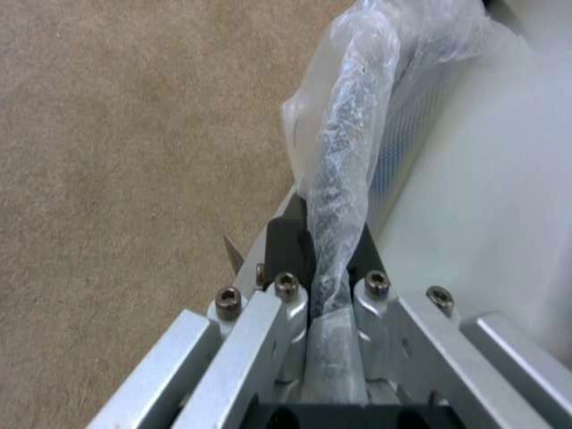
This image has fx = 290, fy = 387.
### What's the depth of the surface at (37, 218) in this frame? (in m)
0.359 m

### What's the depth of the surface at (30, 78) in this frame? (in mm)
402 mm

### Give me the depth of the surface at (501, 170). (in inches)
7.6 in

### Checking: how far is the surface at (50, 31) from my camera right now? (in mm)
431 mm

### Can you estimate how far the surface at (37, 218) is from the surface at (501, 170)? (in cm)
48.8 cm

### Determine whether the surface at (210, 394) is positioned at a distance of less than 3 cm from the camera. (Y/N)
N

